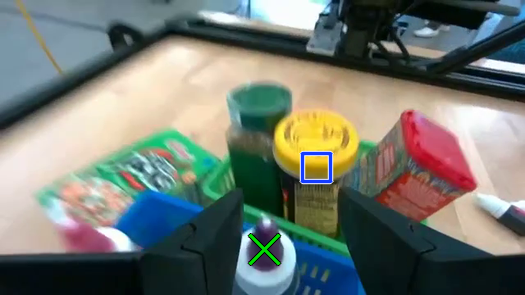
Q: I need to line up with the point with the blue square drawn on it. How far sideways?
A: The horizontal offset in the image from the tool tip to the point with the blue square drawn on it is 0.016 m right.
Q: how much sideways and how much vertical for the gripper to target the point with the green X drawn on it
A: Centering the claw on the point with the green X drawn on it means moving it 0.010 m left and 0.015 m down.
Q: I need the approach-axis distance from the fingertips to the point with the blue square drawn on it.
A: Only counting the approach direction, the point with the blue square drawn on it is forward of the fingertip plane by 0.030 m.
